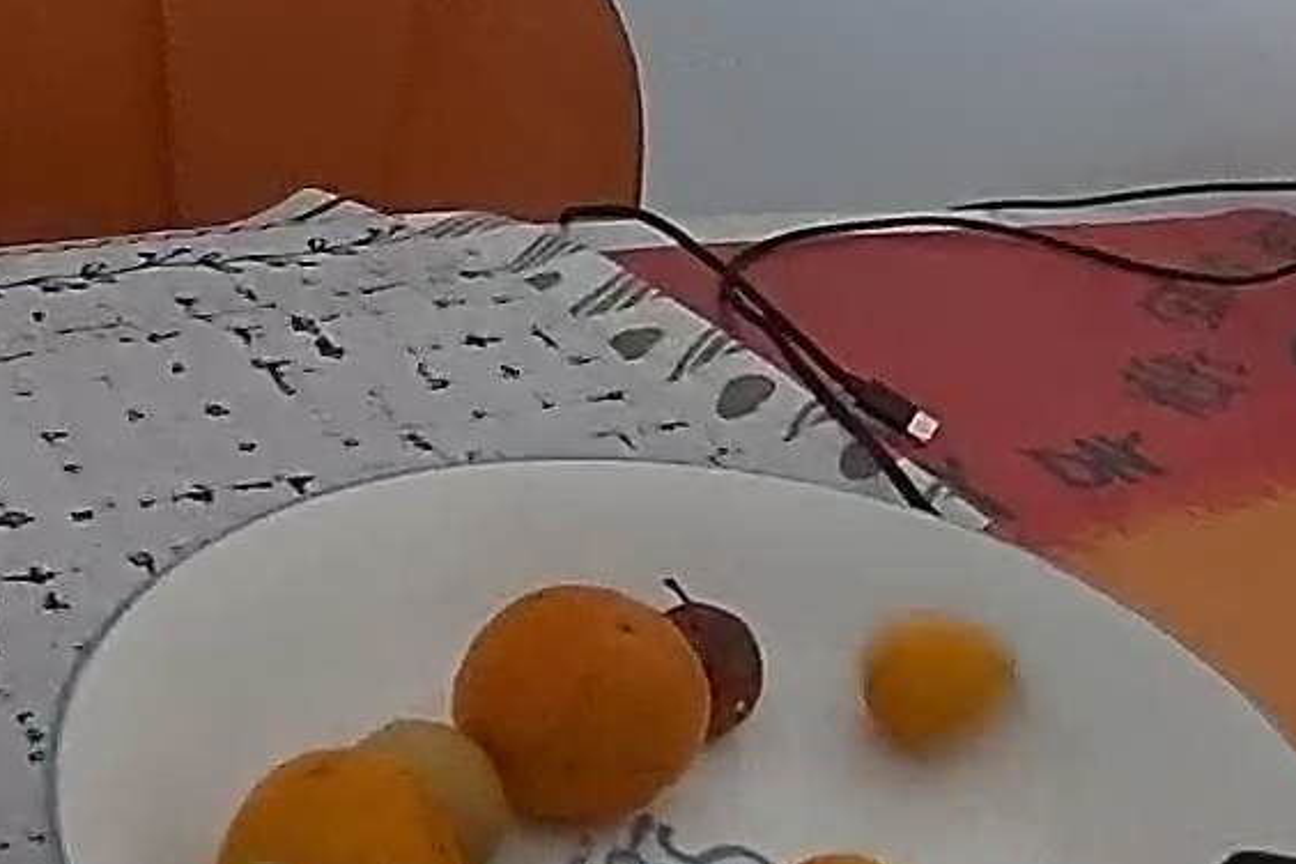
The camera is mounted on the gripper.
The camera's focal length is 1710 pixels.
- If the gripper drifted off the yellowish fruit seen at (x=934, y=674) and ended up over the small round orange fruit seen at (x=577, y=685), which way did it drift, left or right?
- left
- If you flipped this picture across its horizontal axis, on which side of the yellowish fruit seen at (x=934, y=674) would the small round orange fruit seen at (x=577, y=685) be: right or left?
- left
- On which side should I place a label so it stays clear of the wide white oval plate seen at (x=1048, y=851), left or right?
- left
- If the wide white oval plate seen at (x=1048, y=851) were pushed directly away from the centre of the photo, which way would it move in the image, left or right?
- right
